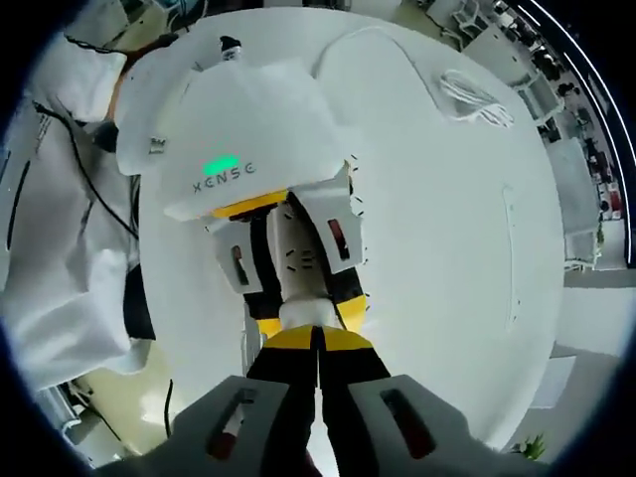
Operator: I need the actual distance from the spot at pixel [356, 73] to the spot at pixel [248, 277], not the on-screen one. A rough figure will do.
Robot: Roughly 12 inches.
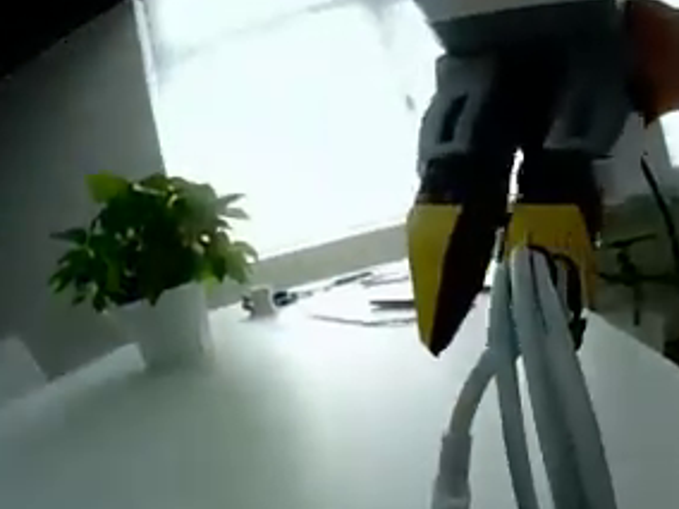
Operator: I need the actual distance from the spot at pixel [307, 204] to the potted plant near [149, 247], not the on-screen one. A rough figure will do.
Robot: Roughly 63 inches.
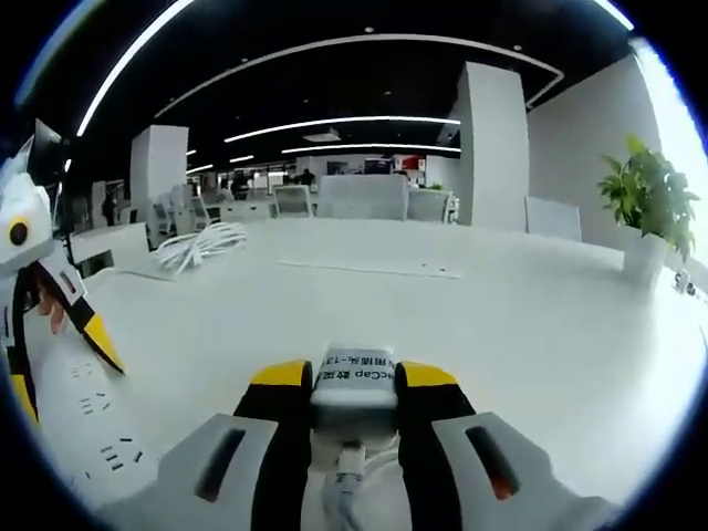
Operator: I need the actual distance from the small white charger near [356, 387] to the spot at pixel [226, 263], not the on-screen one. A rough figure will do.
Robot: Roughly 15 inches.
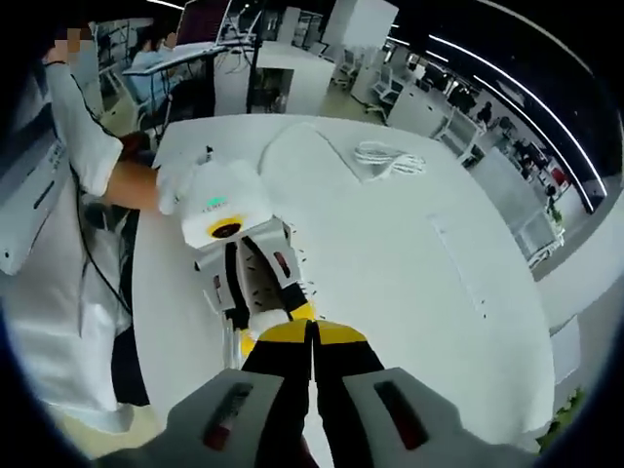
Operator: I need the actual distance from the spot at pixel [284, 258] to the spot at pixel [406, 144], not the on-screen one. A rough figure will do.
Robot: Roughly 27 inches.
